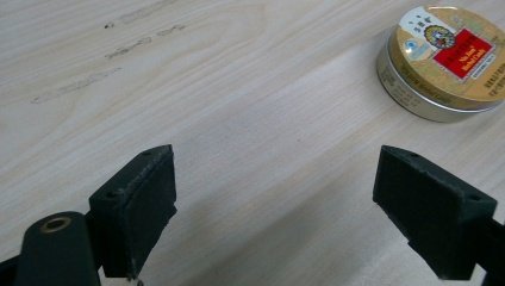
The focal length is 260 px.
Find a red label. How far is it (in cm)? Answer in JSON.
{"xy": [460, 57], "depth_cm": 13.8}
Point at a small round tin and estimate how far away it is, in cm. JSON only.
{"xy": [441, 58], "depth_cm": 13.7}
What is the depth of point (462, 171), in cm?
13.7
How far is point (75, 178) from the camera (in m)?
0.125
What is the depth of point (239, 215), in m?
0.122
